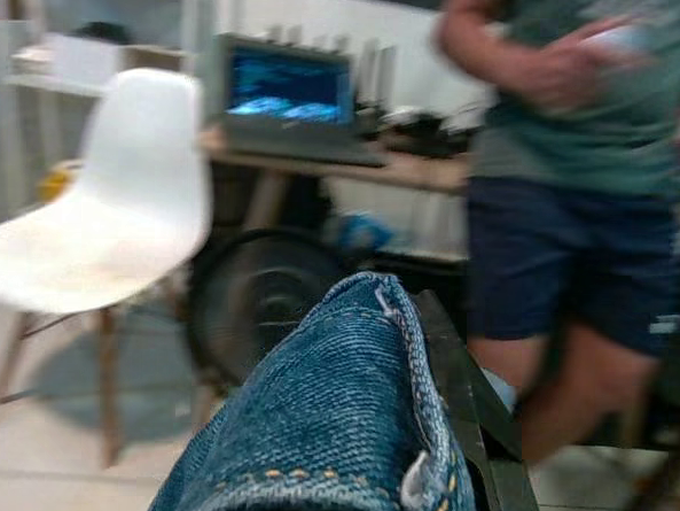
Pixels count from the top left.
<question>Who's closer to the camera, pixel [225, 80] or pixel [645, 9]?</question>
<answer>Pixel [645, 9]</answer>
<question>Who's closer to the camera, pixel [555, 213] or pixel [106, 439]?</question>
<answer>Pixel [555, 213]</answer>
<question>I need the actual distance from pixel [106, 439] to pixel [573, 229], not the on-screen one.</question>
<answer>102.4 cm</answer>
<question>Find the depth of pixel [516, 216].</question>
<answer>71.9 cm</answer>
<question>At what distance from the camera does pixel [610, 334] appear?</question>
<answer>79.1 cm</answer>
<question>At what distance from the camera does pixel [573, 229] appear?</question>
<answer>72.2 cm</answer>
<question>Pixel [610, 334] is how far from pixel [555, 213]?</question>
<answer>25.1 cm</answer>
